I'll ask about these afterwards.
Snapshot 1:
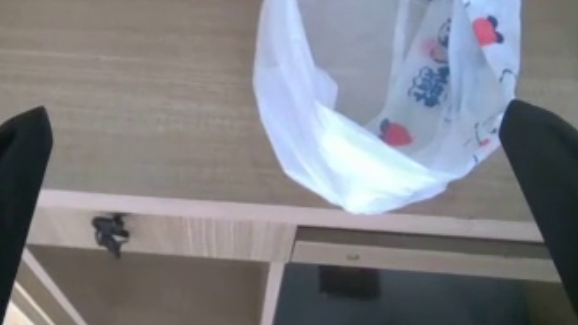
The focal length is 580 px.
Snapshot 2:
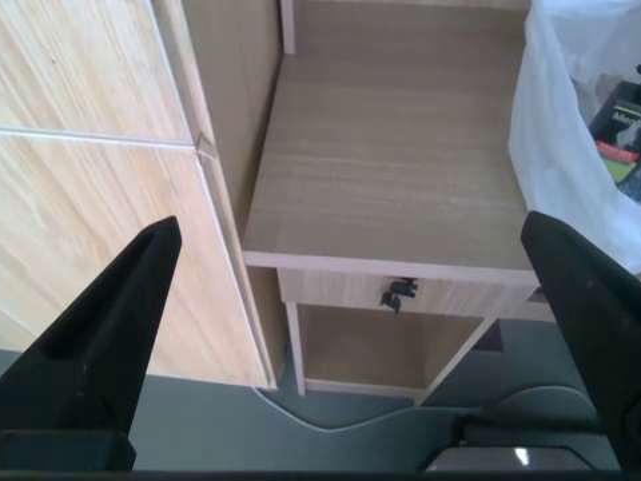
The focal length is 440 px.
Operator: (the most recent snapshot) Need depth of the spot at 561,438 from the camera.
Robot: 103.2cm.
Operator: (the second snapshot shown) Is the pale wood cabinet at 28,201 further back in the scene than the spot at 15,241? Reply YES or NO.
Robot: NO.
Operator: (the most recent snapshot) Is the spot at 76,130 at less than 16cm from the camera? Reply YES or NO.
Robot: NO.
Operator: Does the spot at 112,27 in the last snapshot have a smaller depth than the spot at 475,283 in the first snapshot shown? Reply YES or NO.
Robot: YES.
